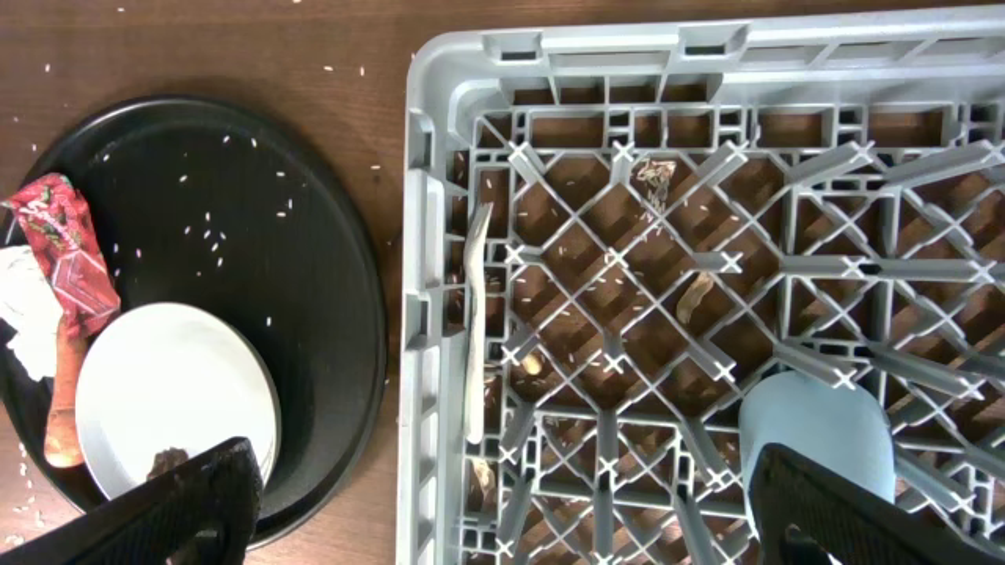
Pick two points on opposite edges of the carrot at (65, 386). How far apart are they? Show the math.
Real size ≈ 10.8 cm
Endpoints: (62, 467), (68, 335)
Size in pixels = √((68 − 62)² + (467 − 335)²) = 132 px
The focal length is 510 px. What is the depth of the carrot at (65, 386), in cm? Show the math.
Depth = focal length × real size / size in pixels = 510 × 10.8 / 132 = 41.7 cm
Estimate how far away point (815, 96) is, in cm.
29.1
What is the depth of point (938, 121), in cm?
30.0
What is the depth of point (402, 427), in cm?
27.4
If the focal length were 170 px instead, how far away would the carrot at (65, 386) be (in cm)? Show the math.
Depth = focal length × real size / size in pixels = 170 × 10.8 / 132 = 13.9 cm
